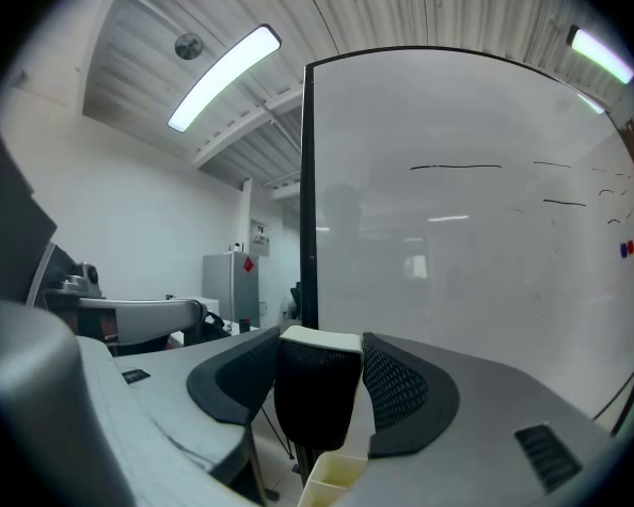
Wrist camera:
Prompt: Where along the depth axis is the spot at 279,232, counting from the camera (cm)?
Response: 341.4 cm

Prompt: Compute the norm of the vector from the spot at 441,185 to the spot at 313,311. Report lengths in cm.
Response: 20.1 cm

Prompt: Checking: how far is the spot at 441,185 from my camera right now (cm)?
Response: 14.3 cm

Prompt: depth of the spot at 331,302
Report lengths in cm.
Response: 17.1 cm

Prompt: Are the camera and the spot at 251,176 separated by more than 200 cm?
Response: Yes

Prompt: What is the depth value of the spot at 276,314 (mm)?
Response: 3171 mm

